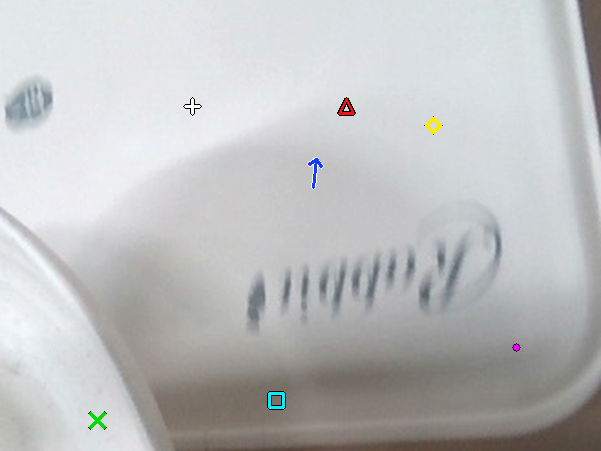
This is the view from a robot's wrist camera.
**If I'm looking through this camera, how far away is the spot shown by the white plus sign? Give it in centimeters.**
25.1

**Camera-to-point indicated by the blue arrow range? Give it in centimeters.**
23.1

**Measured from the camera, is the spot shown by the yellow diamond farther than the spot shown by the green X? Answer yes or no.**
yes

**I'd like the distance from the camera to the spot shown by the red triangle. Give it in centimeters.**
22.7

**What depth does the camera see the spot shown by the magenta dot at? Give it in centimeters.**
20.2

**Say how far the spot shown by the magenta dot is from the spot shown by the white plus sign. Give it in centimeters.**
13.3

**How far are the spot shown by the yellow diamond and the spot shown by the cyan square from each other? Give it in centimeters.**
10.1

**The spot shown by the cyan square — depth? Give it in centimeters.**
23.3

